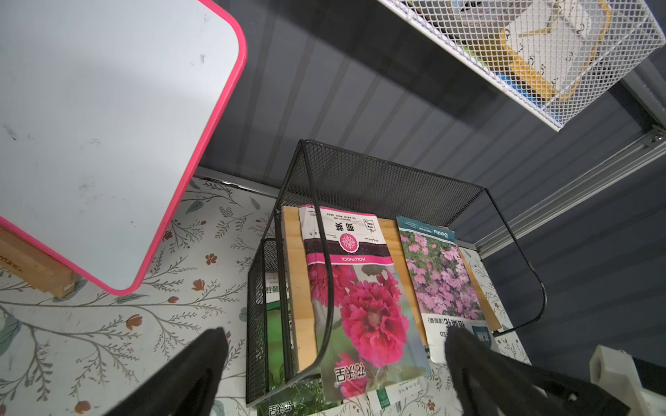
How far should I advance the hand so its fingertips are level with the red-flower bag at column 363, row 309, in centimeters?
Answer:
Roughly 9.8 centimeters.
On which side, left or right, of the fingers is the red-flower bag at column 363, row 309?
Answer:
Right.
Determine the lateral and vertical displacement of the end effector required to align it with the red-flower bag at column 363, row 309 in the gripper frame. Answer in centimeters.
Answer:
3.0 centimeters to the right and 9.7 centimeters down.
